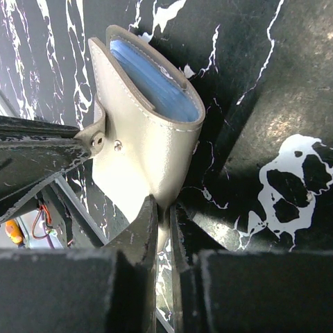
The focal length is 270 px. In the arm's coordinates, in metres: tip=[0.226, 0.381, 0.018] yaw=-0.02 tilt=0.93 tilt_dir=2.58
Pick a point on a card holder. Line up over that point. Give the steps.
Card holder: at (146, 131)
Where the gripper would land: (178, 199)
Offset right in the image: about 0.013 m (measured in the arm's xy plane; from this camera angle, the point appears left of the landing spot)
Offset up in the image: about 0.048 m
Image right, in the arm's axes = (cos(yaw), sin(yaw)) = (cos(-0.02), sin(-0.02)) = (1.000, -0.020)
Image up, in the arm's axes = (-sin(yaw), cos(yaw)) = (0.020, 1.000)
Move = offset right * image right + offset up * image up = 0.013 * (1.000, -0.020) + 0.048 * (0.020, 1.000) = (0.014, 0.048) m
New position = tip + move = (0.226, 0.381) + (0.014, 0.048) = (0.240, 0.429) m
Length of the move = sqrt(0.014^2 + 0.048^2) = 0.050 m
Lined up to begin with (within 0.02 m)? 0.050 >= 0.02, so no
